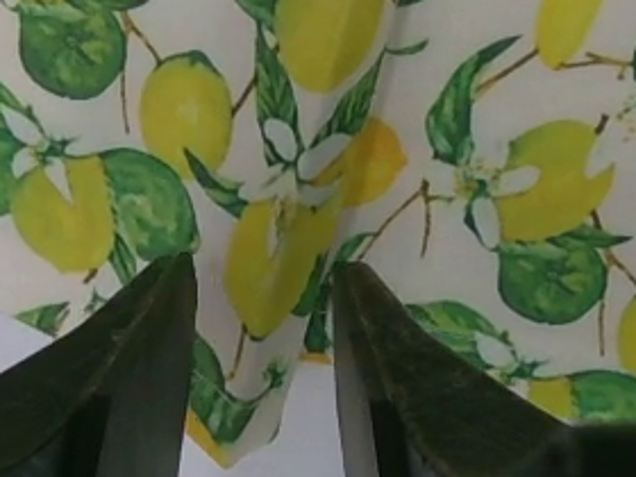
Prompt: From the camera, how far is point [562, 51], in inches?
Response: 5.8 inches

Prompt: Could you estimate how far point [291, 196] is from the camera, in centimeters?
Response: 15.8 centimeters

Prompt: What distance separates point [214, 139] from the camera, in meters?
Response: 0.157 meters

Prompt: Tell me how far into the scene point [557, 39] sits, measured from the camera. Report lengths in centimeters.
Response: 14.6 centimeters

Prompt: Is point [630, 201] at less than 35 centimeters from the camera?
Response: yes

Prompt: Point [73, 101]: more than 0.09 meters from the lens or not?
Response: yes

